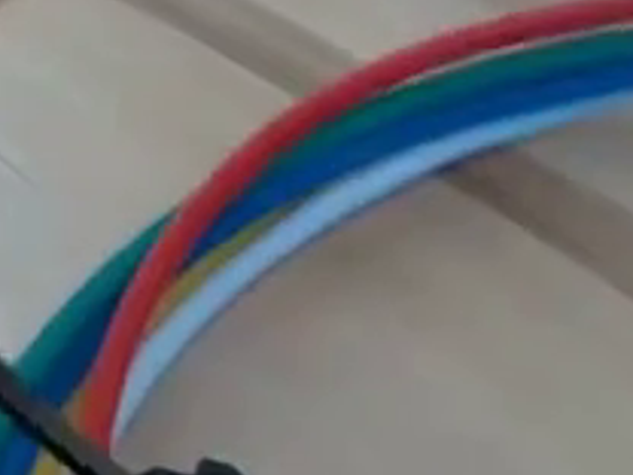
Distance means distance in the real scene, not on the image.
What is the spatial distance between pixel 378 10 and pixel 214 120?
0.04 meters

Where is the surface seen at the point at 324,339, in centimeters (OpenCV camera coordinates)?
(0.1, 1.4, 14.0)

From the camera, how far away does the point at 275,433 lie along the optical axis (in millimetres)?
129

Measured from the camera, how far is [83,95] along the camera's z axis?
17.6 cm

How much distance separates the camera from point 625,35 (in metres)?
0.17

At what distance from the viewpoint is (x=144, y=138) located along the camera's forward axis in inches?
6.64

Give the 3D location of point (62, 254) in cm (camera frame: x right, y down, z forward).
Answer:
(-3.9, 0.2, 15.0)

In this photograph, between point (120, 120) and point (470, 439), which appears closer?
point (470, 439)

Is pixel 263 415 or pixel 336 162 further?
pixel 336 162

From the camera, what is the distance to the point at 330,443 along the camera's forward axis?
0.13 m

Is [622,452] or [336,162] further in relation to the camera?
[336,162]

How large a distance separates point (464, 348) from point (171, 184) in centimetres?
5.3

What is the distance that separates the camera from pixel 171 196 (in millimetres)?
159

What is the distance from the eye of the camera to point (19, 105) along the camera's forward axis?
0.17 meters

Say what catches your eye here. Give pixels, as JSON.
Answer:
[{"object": "cables", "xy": [391, 123]}]

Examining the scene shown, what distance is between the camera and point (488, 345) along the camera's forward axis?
0.14 meters

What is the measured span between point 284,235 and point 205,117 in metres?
0.04
